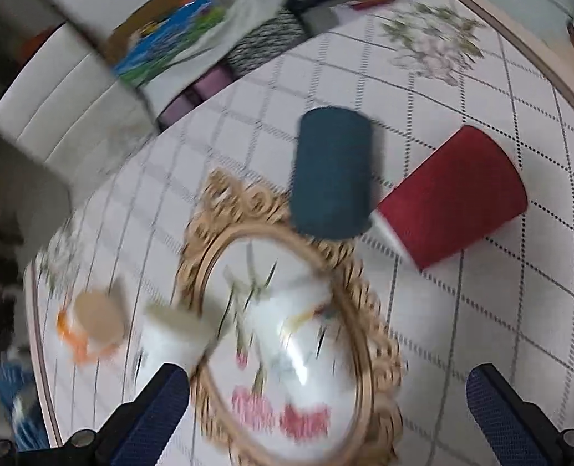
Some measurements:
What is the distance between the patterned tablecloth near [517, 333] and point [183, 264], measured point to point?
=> 345 mm
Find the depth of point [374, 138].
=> 336 mm
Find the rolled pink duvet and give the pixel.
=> Can't see any rolled pink duvet
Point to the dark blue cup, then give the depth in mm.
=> [332, 172], 281 mm
